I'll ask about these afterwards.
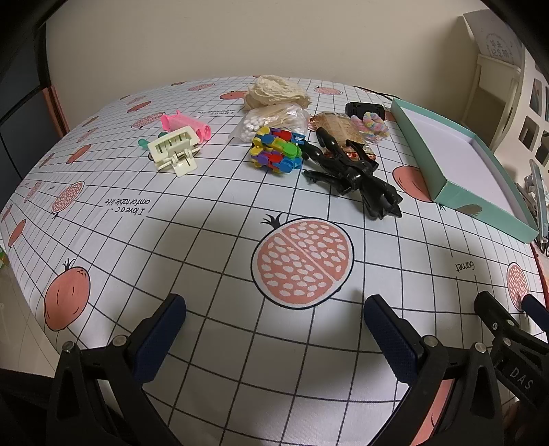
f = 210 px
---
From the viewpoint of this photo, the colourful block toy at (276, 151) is 159 millimeters away.
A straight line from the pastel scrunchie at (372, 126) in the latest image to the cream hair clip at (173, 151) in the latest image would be 225 millimeters long.
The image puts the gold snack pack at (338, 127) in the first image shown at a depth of 198 millimeters.
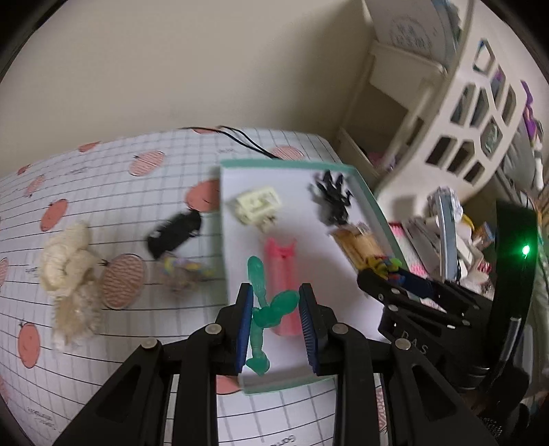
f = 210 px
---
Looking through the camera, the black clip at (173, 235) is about 214 millimeters away.
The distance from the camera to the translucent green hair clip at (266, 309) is 117 millimeters.
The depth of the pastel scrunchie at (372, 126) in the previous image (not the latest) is 210 millimeters.
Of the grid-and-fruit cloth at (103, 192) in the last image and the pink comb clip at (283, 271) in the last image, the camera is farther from the grid-and-fruit cloth.
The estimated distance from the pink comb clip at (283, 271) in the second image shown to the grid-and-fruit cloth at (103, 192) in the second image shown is 303 millimeters.
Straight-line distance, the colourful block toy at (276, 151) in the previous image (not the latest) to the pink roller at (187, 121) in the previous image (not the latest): 146 millimeters.
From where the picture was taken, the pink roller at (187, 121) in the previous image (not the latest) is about 219 millimeters away.
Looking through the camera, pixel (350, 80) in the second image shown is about 397 millimeters away.
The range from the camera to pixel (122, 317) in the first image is 104 millimeters.
